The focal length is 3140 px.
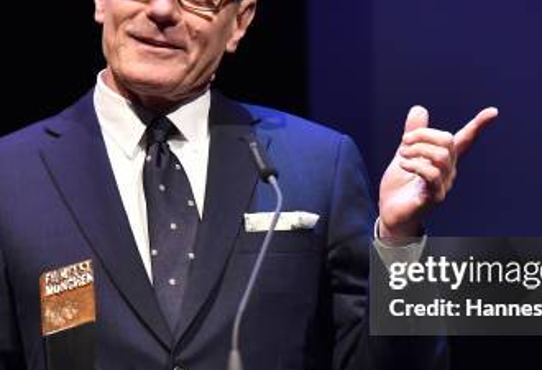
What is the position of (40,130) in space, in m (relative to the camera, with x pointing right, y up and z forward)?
(-0.43, 0.10, 5.82)

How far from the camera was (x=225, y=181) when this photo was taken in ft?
18.5

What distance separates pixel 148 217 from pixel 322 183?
38 centimetres

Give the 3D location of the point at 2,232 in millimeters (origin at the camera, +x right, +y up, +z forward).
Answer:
(-471, -84, 5506)

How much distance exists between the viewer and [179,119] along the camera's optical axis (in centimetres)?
577

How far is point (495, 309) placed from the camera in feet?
17.2

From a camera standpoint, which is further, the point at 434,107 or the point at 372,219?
the point at 434,107

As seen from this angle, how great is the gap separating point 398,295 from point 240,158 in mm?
708

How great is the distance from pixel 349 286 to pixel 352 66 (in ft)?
5.26

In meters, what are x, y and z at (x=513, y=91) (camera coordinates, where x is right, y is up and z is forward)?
(0.55, 0.21, 7.15)

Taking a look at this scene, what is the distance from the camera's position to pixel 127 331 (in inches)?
209

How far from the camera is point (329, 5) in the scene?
726 centimetres

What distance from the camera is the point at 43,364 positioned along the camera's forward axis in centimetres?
532

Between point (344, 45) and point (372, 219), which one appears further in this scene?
point (344, 45)

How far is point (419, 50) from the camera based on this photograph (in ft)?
23.7

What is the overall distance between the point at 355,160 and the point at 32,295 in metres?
0.83

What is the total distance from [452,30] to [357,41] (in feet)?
0.73

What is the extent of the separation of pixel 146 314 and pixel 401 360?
0.45 meters

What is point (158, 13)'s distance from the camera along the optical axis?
5636 mm

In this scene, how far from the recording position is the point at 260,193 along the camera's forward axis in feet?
18.6

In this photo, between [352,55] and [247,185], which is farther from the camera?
[352,55]
